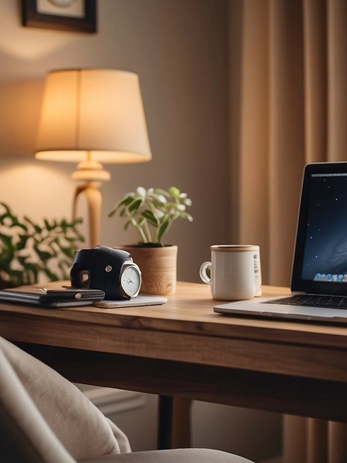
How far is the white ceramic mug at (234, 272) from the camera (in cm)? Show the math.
Endpoints: (199, 272), (261, 272)
Actual span ≈ 13.3 cm
Apparent span = 261 − 199 = 62 px
Focal length ≈ 840 px
Distance from the camera = focal length × actual span ÷ apparent span = 840 × 13.3 ÷ 62 = 180.2 cm
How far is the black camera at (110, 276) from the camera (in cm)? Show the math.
Endpoints: (69, 273), (141, 273)
Actual span ≈ 15.1 cm
Apparent span = 141 − 69 = 72 px
Distance from the camera = focal length × actual span ÷ apparent span = 840 × 15.1 ÷ 72 = 176.2 cm
